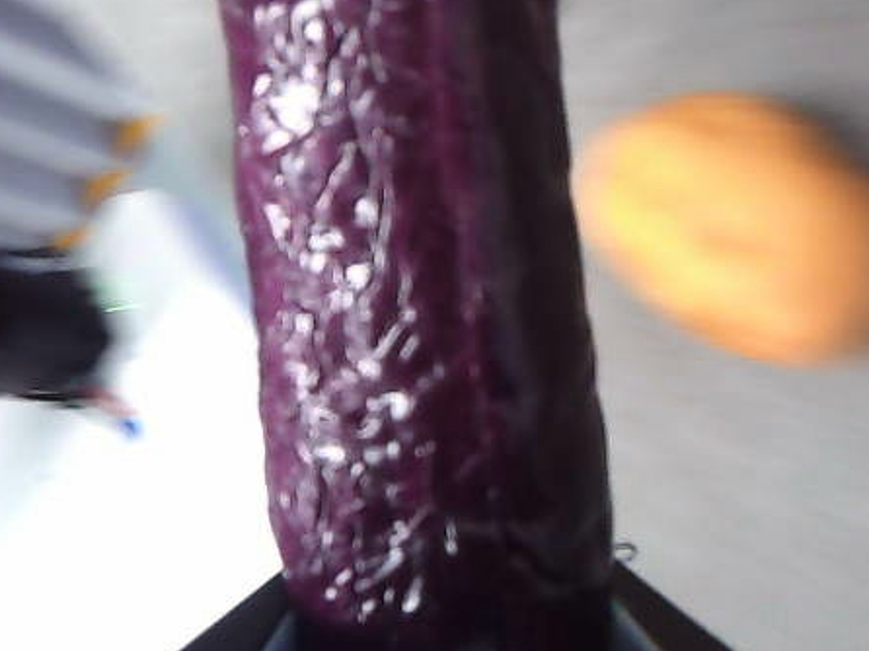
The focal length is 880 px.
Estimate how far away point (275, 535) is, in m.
0.11
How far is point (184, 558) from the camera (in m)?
0.42
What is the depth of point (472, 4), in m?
0.09
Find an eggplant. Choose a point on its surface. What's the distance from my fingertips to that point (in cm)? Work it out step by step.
Where the fingertips would meet: at (459, 574), depth: about 13.4 cm
Eggplant: at (415, 347), depth: about 9.2 cm
Ahead = object depth - fingertip depth = 9.2 - 13.4 = -4.2 cm
Right of the fingertips: about -0.5 cm
Down from the fingertips: about -3.2 cm
Distance = sqrt(ahead^2 + right^2 + down^2) = sqrt((-4.2)^2 + (-0.5)^2 + (-3.2)^2) = 5.3 cm
